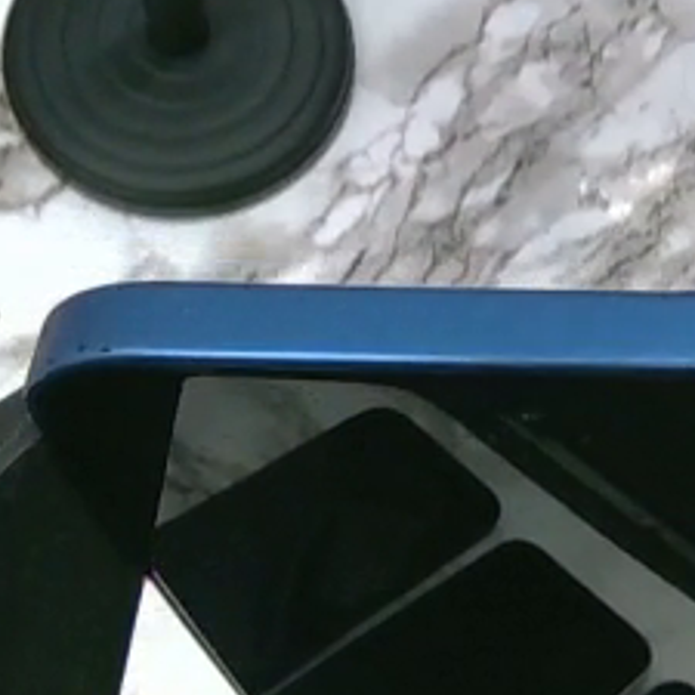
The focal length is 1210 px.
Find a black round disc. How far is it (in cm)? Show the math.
Pixel: (174, 137)
Edge pixels: (7, 80), (351, 41)
Size in pixels = sqrt((351 - 7)^2 + (80 - 41)^2) = 346 px
True size ≈ 10.9 cm
Distance from the camera = focal length * true size / size in pixels = 1210 * 10.9 / 346 = 38.1 cm
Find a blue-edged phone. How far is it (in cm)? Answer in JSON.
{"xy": [483, 529], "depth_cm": 11.5}
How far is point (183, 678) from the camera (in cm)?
34.4
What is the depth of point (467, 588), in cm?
12.7
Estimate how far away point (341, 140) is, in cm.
40.5
